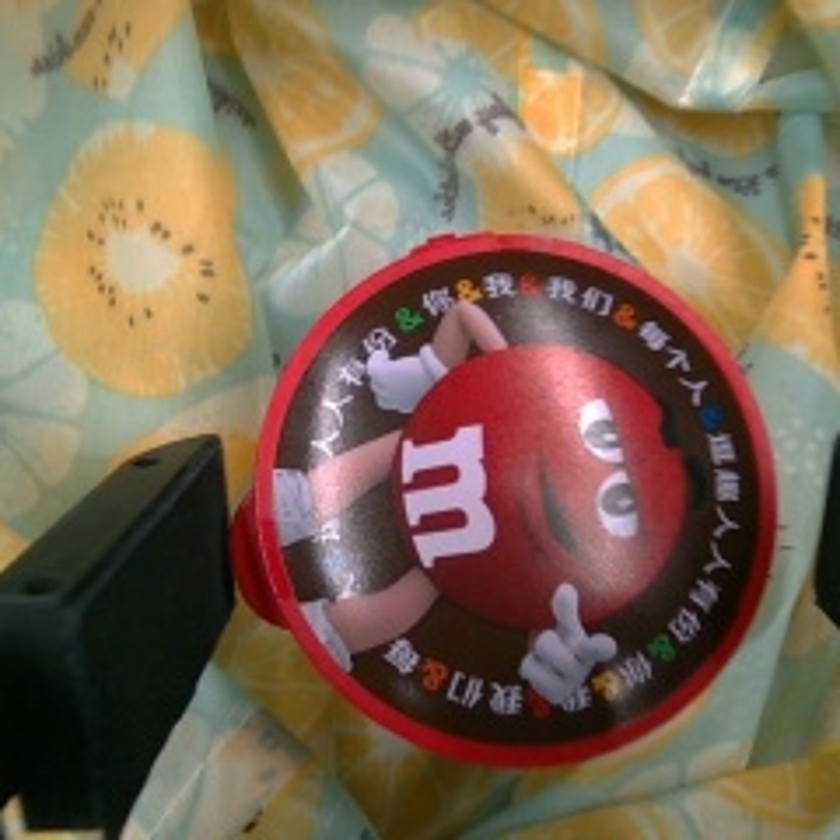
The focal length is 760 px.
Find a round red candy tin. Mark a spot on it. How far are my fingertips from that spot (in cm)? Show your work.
Where the fingertips would meet: pixel (517, 464), depth ≈ 11.2 cm
Round red candy tin: pixel (502, 540), depth ≈ 8.8 cm
Ahead = object depth - fingertip depth = 8.8 - 11.2 = -2.4 cm
Right of the fingertips ≈ -0.4 cm
Down from the fingertips ≈ 0.7 cm
Distance = sqrt(ahead^2 + right^2 + down^2) = sqrt((-2.4)^2 + (-0.4)^2 + 0.7^2) = 2.5 cm
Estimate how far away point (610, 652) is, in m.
0.09
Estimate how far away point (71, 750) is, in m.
0.06
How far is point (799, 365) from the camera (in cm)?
14.0
